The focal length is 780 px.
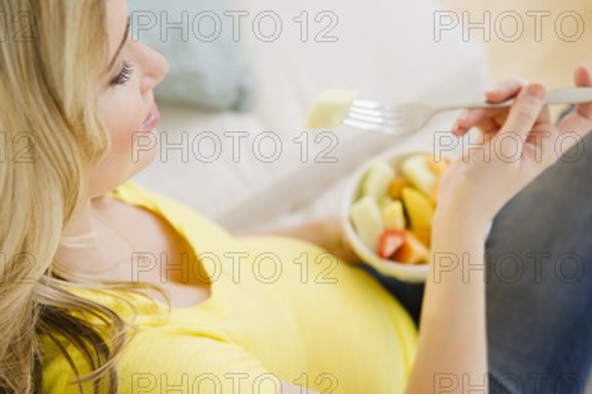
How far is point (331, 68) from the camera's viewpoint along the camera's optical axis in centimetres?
116

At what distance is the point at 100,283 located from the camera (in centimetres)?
68

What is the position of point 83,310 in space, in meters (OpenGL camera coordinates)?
(-0.17, -0.09, -0.64)

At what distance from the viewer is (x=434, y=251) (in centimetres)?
79

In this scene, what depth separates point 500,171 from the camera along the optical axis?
2.57 feet

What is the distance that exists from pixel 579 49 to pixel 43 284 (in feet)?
4.25

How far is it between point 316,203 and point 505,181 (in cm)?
41

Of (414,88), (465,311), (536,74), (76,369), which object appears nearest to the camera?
(76,369)

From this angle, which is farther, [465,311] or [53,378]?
[465,311]

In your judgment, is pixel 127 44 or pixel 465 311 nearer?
pixel 127 44

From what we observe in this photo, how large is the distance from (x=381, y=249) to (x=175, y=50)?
1.37 feet

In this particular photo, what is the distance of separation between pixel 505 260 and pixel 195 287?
38 centimetres

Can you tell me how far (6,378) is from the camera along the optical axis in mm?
608

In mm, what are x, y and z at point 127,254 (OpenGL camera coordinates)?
(-164, -56, -761)

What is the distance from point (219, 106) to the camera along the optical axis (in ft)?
3.72

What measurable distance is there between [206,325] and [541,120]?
1.35 feet

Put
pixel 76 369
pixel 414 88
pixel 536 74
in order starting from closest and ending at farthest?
1. pixel 76 369
2. pixel 414 88
3. pixel 536 74

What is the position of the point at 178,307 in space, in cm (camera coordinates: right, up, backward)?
(-11, -10, -73)

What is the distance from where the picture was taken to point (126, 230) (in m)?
0.79

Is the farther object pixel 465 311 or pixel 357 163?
pixel 357 163

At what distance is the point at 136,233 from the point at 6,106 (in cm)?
31

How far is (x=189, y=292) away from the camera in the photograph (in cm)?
76

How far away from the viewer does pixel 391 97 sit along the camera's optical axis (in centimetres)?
113
